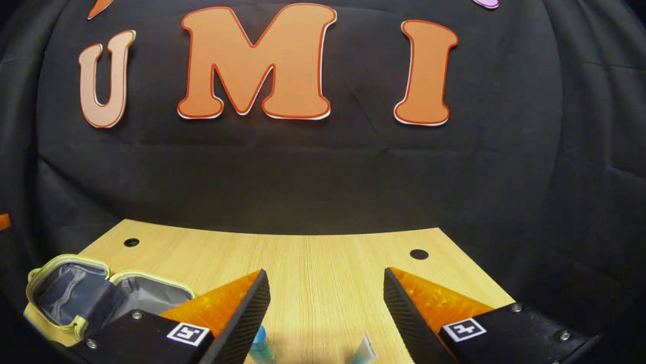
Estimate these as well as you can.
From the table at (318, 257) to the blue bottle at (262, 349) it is 37.1 centimeters.
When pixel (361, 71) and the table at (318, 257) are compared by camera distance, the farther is the table at (318, 257).
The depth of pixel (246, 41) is 43.7 centimeters.
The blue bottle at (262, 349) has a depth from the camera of 24.2 centimeters.
